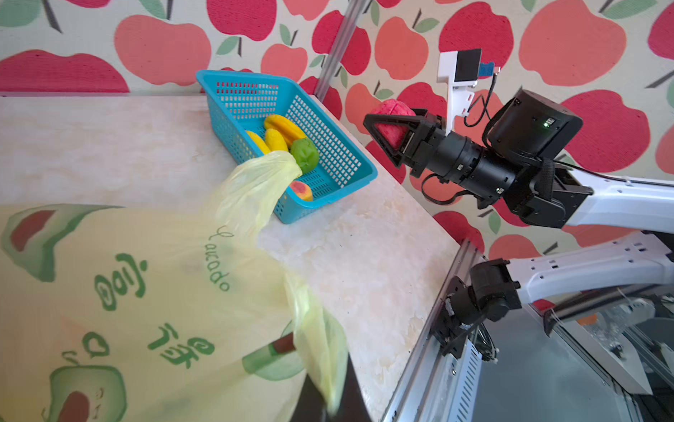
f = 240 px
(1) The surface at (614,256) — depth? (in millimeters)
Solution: Somewhere near 391 millimeters.
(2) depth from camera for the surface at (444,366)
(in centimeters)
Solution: 45.2 centimeters, roughly.
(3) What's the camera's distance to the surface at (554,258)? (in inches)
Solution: It's roughly 16.9 inches from the lens.
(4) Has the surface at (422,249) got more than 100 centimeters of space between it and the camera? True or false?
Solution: False
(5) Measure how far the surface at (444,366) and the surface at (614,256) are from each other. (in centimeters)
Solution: Roughly 31.8 centimeters in a straight line.
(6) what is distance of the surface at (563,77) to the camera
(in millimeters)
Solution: I'd estimate 550 millimeters.
